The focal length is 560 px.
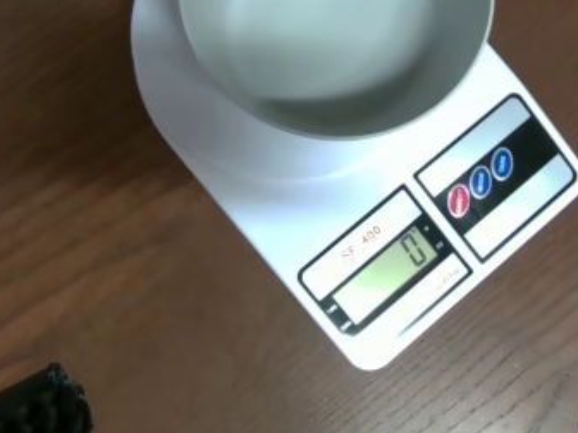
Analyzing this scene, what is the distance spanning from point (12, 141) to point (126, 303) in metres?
0.099

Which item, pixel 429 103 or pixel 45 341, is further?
pixel 45 341

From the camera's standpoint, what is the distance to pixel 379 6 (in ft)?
0.824

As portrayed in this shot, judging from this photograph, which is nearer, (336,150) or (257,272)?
(336,150)

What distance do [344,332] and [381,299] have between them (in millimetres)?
23

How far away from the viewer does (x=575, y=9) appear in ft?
0.959

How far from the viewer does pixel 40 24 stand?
0.295 meters

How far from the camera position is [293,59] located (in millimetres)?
250

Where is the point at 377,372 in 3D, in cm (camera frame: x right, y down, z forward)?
(4.5, 7.8, 27.6)

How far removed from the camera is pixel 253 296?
0.280 metres

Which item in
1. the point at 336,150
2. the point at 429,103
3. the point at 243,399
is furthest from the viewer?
the point at 243,399

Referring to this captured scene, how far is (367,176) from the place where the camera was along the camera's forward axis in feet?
0.862

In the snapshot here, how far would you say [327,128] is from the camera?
227 mm

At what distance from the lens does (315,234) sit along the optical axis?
0.261 meters

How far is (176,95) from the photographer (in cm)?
25.1

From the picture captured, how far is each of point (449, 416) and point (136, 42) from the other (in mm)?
232

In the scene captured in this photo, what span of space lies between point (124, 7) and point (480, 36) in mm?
185

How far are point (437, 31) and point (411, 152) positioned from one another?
0.184 ft

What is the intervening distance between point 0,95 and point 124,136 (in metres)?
0.065

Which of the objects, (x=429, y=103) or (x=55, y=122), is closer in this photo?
(x=429, y=103)

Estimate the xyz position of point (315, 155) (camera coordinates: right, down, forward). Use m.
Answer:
(0.013, -0.028, 0.252)

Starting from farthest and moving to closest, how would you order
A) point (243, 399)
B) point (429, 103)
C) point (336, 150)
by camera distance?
point (243, 399), point (336, 150), point (429, 103)

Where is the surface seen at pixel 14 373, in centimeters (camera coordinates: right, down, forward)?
(-13.0, 7.5, 27.9)
